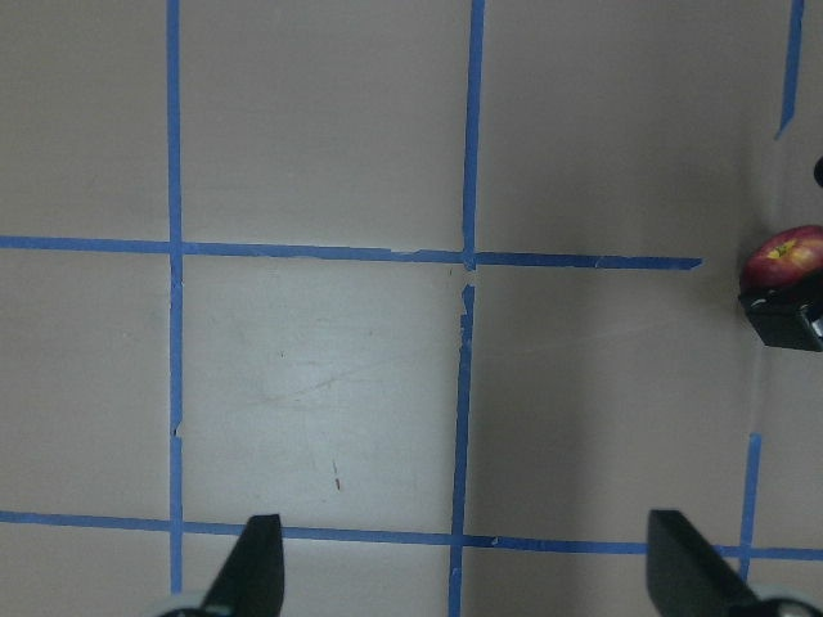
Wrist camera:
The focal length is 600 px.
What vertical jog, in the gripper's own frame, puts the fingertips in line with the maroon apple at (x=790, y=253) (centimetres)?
6.8 centimetres up
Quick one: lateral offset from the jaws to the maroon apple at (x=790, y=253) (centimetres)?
25.0 centimetres to the right
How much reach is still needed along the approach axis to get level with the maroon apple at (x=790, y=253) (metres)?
0.270 metres
